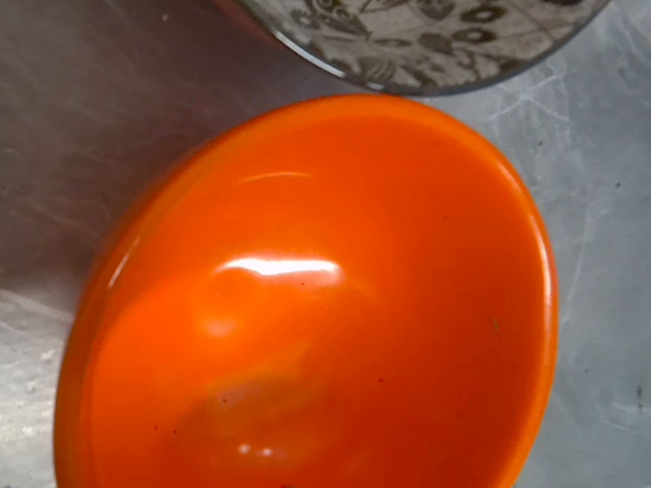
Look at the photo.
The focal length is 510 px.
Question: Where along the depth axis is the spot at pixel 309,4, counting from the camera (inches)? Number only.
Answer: 5.0

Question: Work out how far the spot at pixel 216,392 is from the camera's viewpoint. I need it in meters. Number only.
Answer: 0.132

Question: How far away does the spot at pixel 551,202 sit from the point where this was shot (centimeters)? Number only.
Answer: 22.1

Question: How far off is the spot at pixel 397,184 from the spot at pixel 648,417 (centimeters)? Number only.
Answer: 22.0

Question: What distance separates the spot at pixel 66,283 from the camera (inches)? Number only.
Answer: 4.9

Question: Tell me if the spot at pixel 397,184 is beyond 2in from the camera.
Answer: Yes.

